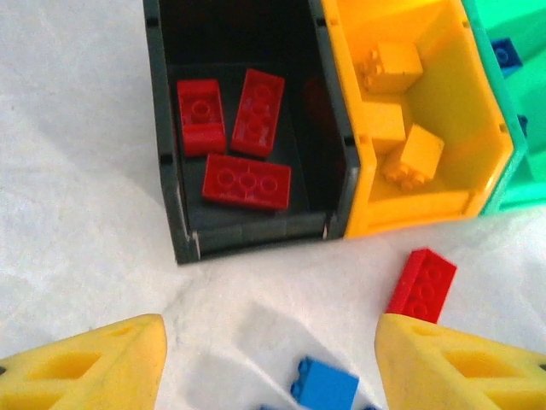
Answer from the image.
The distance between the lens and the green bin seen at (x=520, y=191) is 0.27 m.
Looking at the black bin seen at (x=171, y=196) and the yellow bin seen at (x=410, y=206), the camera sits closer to the black bin.
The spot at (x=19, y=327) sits 0.22 m from the camera.
